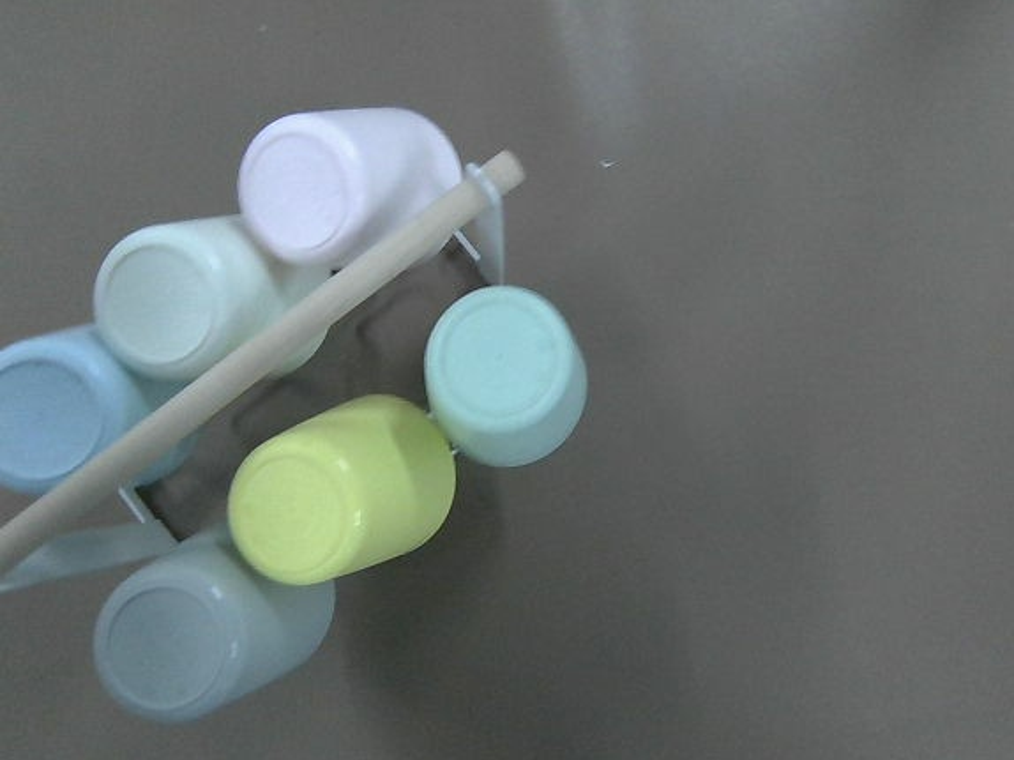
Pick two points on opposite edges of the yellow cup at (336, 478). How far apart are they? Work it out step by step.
True size ≈ 6.2 cm
Opposite edges: (313, 419), (371, 565)
Apparent size = √((371 − 313)² + (565 − 419)²) = 157 px
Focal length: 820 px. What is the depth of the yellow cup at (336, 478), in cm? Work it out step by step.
Distance from the camera = focal length × true size / apparent size = 820 × 6.2 / 157 = 32.4 cm
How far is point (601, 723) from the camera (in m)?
0.456
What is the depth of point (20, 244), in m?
0.465
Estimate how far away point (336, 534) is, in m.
0.302
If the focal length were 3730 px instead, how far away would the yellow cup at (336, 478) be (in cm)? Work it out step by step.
Distance from the camera = focal length × true size / apparent size = 3730 × 6.2 / 157 = 147.3 cm
